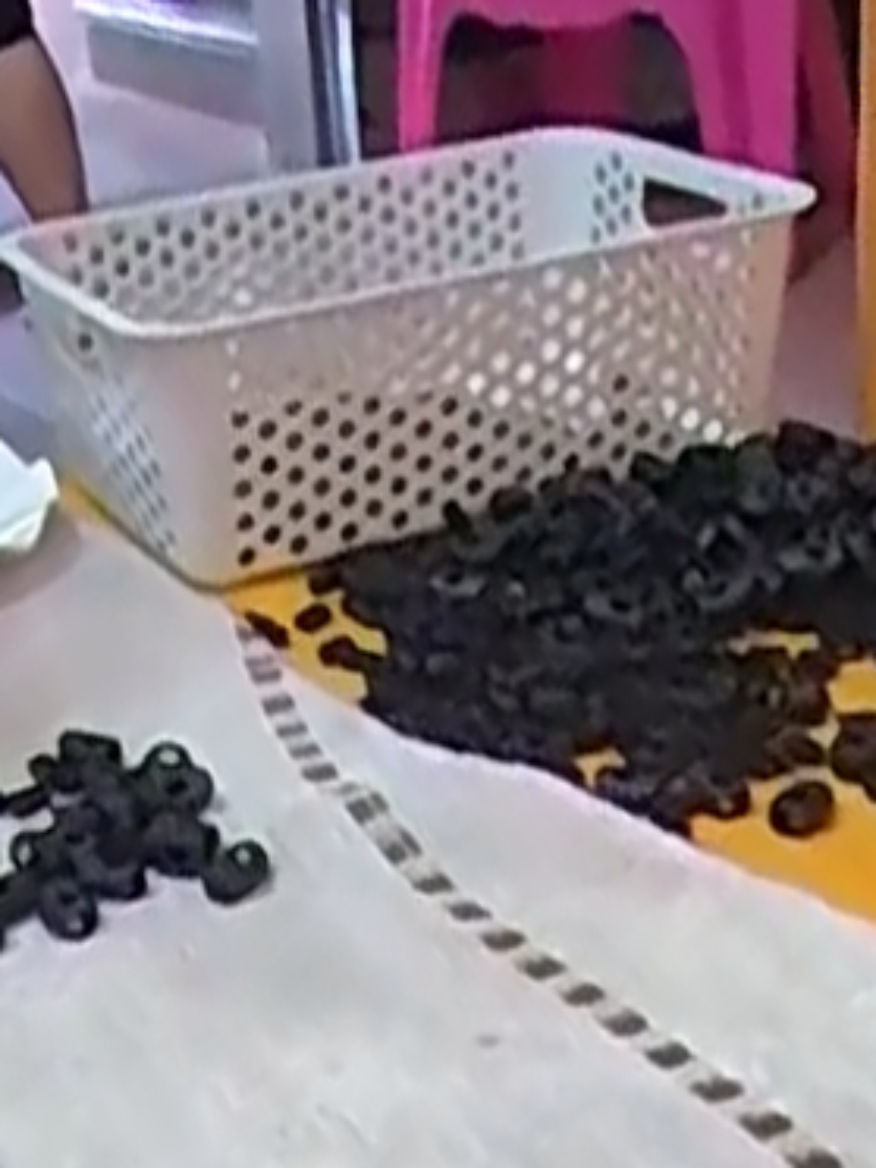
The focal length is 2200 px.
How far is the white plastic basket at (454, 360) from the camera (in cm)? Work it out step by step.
Edge pixels: (44, 361), (812, 207)
Real span ≈ 34.3 cm
Span in the image = √((812 - 44)² + (361 - 207)²) = 783 px
Depth = focal length × real span / span in the image = 2200 × 34.3 / 783 = 96.4 cm
